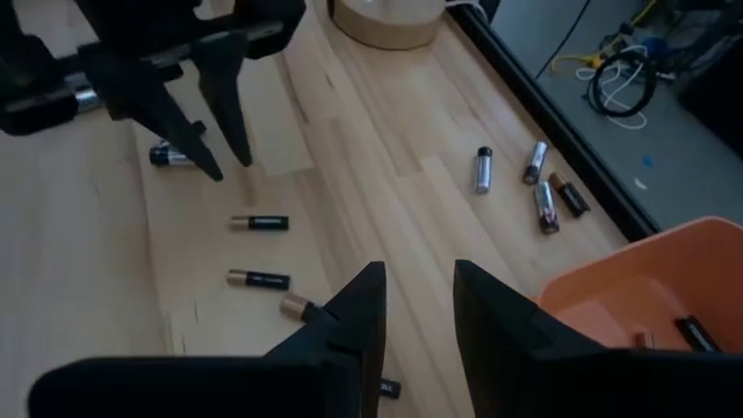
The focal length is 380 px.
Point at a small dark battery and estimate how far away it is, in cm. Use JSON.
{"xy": [576, 204], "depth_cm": 34.6}
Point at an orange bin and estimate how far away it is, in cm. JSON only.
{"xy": [669, 279], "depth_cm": 31.2}
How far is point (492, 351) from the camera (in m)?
0.073
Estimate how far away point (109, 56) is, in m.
0.199
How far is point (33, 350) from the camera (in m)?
0.225
